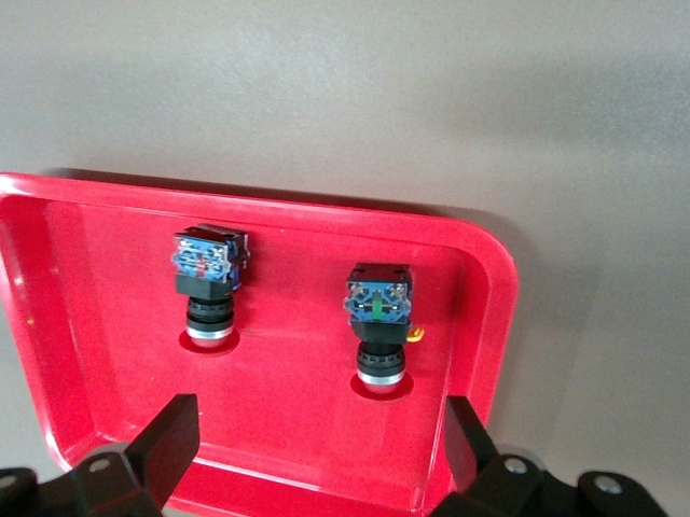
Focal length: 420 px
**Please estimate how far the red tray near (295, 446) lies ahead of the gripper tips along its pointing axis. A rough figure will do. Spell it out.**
Fifteen centimetres

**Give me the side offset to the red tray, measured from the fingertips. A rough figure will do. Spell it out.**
Three centimetres left

